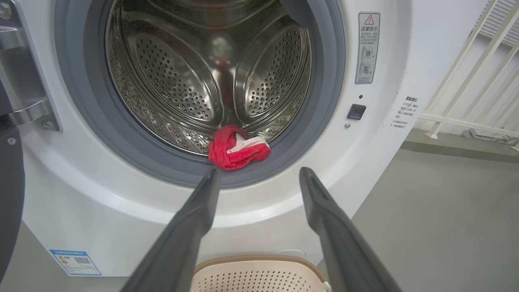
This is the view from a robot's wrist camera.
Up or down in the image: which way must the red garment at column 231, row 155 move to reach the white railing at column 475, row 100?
Up.

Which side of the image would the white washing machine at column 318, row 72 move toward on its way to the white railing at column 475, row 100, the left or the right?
Right.

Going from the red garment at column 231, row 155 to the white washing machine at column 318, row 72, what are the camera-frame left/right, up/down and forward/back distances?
12.3 centimeters to the right, then 11.4 centimeters up, then 7.5 centimeters back.

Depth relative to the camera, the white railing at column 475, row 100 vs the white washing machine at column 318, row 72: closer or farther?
Farther.

